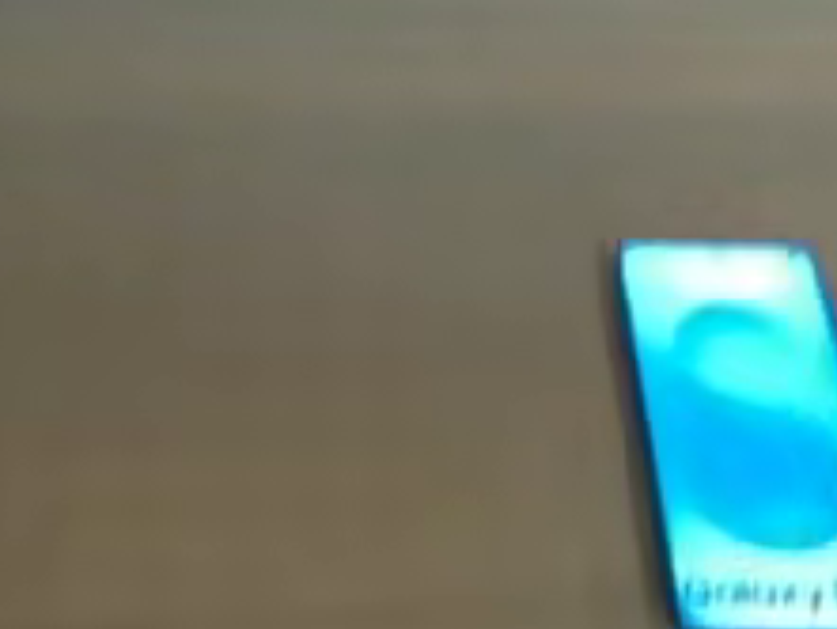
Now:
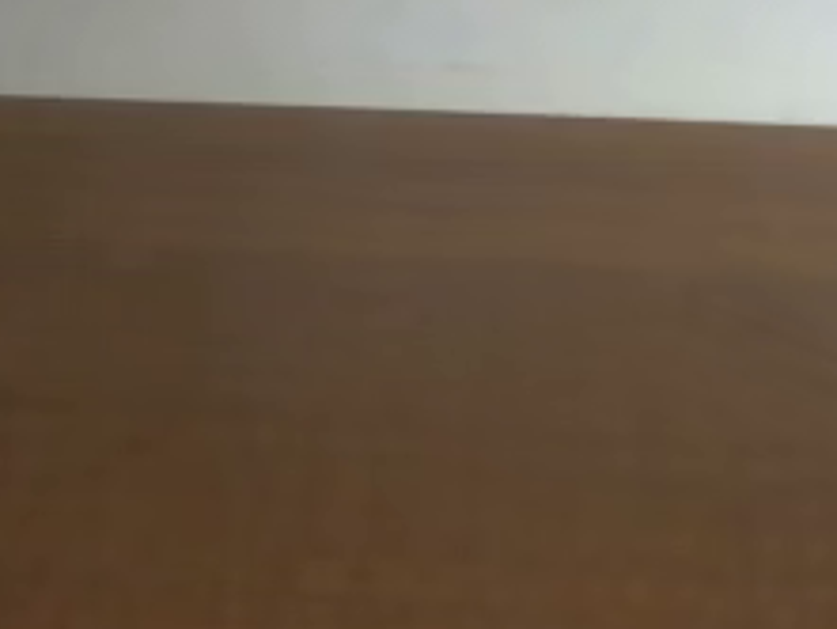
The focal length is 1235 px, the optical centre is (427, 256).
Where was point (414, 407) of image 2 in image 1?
[96, 287]
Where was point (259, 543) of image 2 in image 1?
out of view
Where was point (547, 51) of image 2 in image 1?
out of view
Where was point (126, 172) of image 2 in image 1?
out of view
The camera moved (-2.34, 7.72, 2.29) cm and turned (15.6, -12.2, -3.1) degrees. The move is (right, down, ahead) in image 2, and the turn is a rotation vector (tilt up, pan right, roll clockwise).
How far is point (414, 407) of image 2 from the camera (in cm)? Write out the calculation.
In image 1: (96, 287)
Lens distortion: small
With the camera's turn undone = (96, 287) rotated by (-15.6, 12.2, 3.1) degrees = (349, 617)
Shift in y = 617 - 407 = 210 px
Pixels from centre = 617 - 256 = 361 px
Depth = (focal length · move down - pixels from centre · move ahead) / shift = (1235 · 7.72 - 361 · 2.29) / 210 = (9534.2 - 826.69) / 210 = 8707.51 / 210 = 41.5 cm
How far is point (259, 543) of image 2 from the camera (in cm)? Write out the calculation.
In image 1: out of view, so can't triangulate
Depth by eye ≈ 35.7 cm
